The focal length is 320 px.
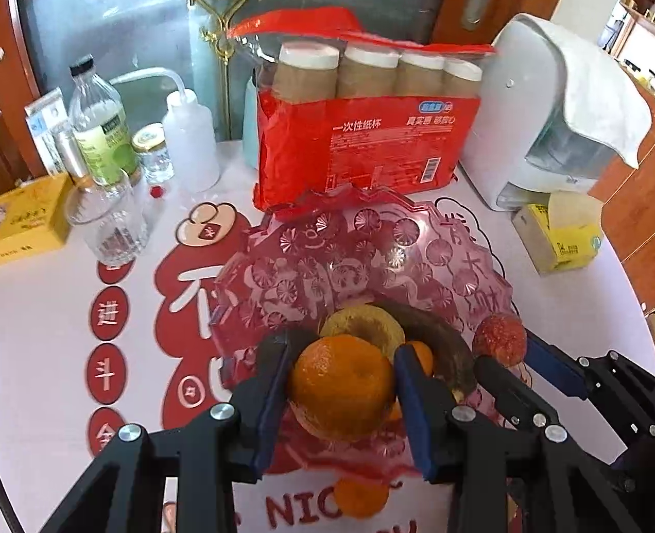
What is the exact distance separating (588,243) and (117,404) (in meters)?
0.635

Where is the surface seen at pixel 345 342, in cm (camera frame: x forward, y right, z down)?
(10.5, 0.6, 2.6)

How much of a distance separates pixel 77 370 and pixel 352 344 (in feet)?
1.033

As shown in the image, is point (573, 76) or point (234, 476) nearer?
point (234, 476)

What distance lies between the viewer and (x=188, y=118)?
0.300m

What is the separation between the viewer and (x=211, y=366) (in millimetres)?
274

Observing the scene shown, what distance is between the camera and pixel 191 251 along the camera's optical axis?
0.335 meters

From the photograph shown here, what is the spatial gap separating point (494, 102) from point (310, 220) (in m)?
0.301

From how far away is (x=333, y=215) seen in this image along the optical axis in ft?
1.061

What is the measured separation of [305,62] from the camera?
0.228 m

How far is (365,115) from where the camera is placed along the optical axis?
0.282 m

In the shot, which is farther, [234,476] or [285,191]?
[285,191]

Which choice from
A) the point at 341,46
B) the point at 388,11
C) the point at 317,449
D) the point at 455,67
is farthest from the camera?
the point at 388,11

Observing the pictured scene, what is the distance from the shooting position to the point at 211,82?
38.4 centimetres

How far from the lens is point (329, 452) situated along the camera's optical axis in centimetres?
19.4

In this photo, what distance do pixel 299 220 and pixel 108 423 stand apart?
0.923 feet

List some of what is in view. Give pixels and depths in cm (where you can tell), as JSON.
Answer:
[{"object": "cloth", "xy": [600, 87]}, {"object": "large round orange", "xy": [343, 390], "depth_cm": 9.3}, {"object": "brownish-yellow round fruit", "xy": [363, 329], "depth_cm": 24.4}, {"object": "clear drinking glass", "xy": [108, 228]}, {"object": "scalloped pink translucent fruit bowl", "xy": [371, 244], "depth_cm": 34.0}, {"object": "yellow carton", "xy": [23, 228]}]

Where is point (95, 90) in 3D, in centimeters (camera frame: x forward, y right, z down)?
(25.4, -27.4, -20.8)
